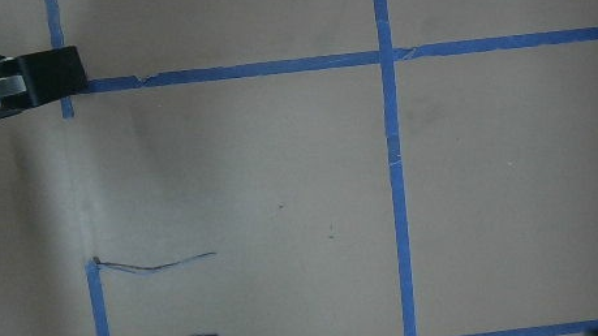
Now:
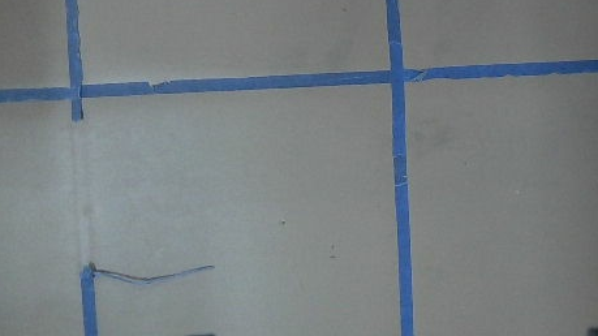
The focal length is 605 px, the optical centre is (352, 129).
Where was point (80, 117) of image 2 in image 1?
[70, 115]
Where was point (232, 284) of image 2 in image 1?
[235, 268]
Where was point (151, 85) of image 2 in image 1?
[139, 79]
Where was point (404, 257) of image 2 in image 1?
[401, 233]
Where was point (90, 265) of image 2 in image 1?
[94, 258]
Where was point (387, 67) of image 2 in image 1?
[376, 47]
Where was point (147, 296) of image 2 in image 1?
[153, 284]
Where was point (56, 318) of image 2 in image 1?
[66, 310]
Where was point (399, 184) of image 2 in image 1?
[393, 162]
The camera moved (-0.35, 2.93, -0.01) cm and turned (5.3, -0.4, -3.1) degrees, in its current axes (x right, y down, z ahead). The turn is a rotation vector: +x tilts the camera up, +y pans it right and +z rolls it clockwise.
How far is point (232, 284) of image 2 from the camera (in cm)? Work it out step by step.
Same point in image 1: (235, 268)
Lens distortion: small
With the camera's turn undone = (235, 268) rotated by (-5.3, 0.4, 3.1) degrees = (227, 321)
Shift in y = 321 − 284 = 37 px
Pixels from centre = 321 − 129 = 192 px
Depth = (focal length × move down − pixels from centre × move ahead) ÷ shift = (605 × 2.93 − 192 × (-0.01)) ÷ 37 = (1772.65 − (-1.92)) ÷ 37 = 1774.57 ÷ 37 = 48.0 cm
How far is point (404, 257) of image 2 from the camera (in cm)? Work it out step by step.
Same point in image 1: (401, 233)
Lens distortion: small
With the camera's turn undone = (401, 233) rotated by (-5.3, 0.4, 3.1) degrees = (399, 294)
Shift in y = 294 − 257 = 37 px
Pixels from centre = 294 − 129 = 165 px
Depth = (focal length × move down − pixels from centre × move ahead) ÷ shift = (605 × 2.93 − 165 × (-0.01)) ÷ 37 = (1772.65 − (-1.65)) ÷ 37 = 1774.3 ÷ 37 = 48.0 cm
